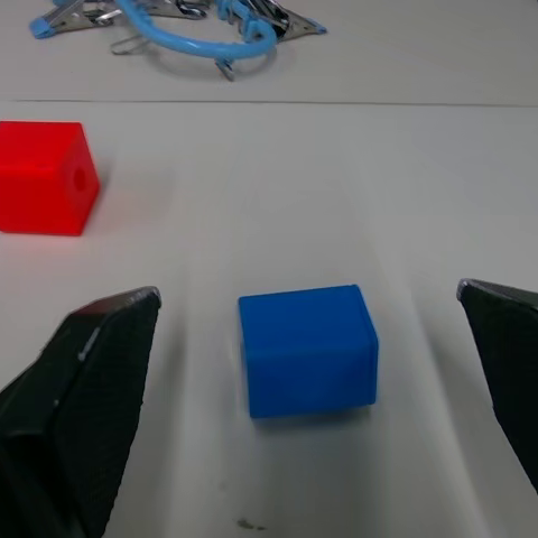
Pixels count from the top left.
Identify the one closer to the camera: the blue block located at (311, 339) or the red block located at (33, 173).
=> the blue block
Width of the blue block located at (311, 339) please. Answer in centimetres.
=> 3.0cm
